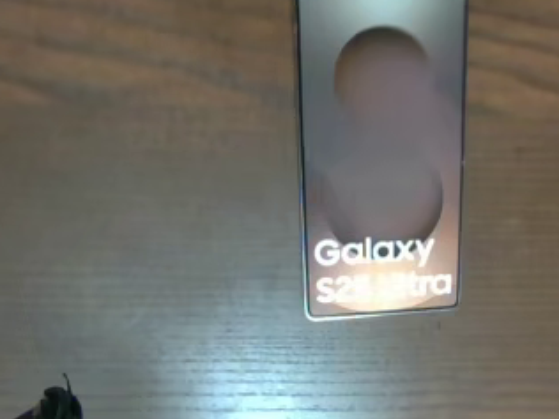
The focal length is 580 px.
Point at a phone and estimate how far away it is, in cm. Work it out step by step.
Location: (381, 2)
Endpoints: (299, 136), (462, 136)
Size in pixels = 462 - 299 = 163 px
True size: about 7.7 cm
Distance = focal length * true size / size in pixels = 580 * 7.7 / 163 = 27.4 cm
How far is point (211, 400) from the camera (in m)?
0.287
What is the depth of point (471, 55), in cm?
27.4
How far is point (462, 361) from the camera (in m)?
0.310
